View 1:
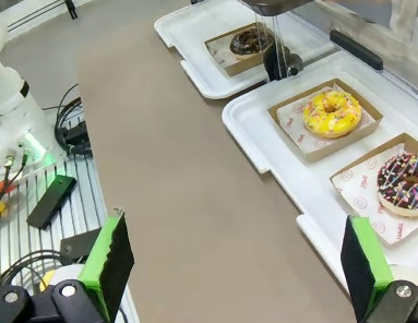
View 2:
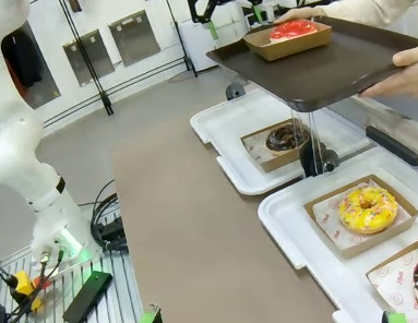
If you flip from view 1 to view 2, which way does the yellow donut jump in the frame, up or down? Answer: down
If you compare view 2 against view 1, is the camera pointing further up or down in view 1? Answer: down
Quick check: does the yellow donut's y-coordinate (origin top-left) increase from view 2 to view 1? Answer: no
